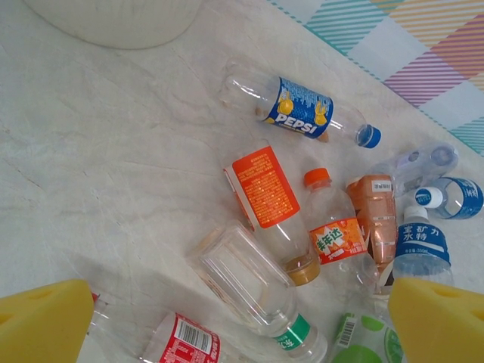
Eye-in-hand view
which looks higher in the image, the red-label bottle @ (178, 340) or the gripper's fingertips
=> In the image, the gripper's fingertips appear higher than the red-label bottle @ (178, 340).
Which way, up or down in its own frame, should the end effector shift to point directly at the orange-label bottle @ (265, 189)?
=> It's down in the gripper's frame.
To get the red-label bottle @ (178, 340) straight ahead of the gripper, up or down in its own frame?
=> You'd move down.
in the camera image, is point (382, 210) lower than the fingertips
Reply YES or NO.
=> NO.
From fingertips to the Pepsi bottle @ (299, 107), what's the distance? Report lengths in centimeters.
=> Around 29.3cm, I'd say.
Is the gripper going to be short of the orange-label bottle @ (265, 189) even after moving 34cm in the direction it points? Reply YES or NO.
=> NO
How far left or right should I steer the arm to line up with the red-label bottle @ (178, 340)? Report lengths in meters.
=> My estimate is 0.048m left.
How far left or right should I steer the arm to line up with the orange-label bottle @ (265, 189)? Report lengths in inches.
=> My estimate is 1.1in right.
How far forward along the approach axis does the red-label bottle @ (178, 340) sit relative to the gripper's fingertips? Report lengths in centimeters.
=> 8.6cm.
